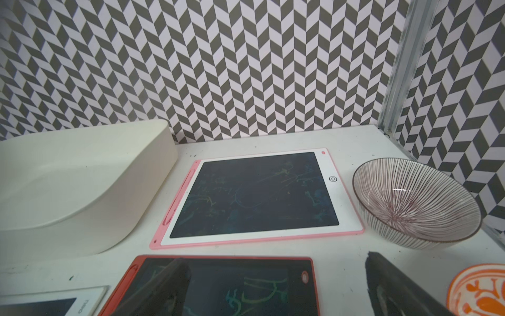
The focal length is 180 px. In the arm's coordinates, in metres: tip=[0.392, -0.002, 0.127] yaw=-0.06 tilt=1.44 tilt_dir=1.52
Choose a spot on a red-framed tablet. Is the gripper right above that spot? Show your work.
Red-framed tablet: at (232, 286)
Spot straight below the gripper: below the picture
Error right in the picture ≈ -0.041 m
Error up in the picture ≈ 0.037 m
Picture right, in the arm's axes = (cos(yaw), sin(yaw)) = (cos(-0.06), sin(-0.06)) = (0.998, -0.060)
Picture up, in the arm's axes = (-sin(yaw), cos(yaw)) = (0.060, 0.998)
Move = error right × picture right + error up × picture up = -0.041 × (0.998, -0.060) + 0.037 × (0.060, 0.998) = (-0.039, 0.039) m
New position = tip + move = (0.392, -0.002) + (-0.039, 0.039) = (0.353, 0.037) m
Distance to move = √((-0.039)² + 0.039²) = 0.055 m
Lined up (within 0.02 m)? 0.055 ≥ 0.02, so no
